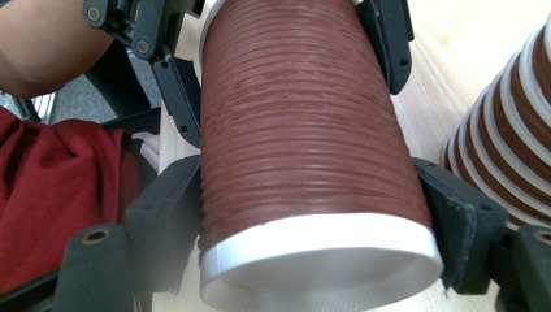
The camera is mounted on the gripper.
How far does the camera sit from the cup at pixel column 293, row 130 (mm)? The camera is 63 mm from the cup at pixel column 293, row 130.
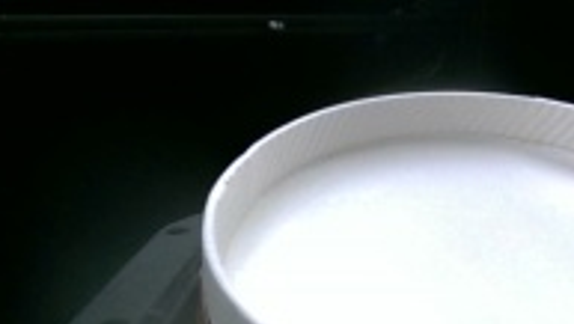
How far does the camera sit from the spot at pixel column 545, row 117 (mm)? The camera is 105 mm from the spot at pixel column 545, row 117.
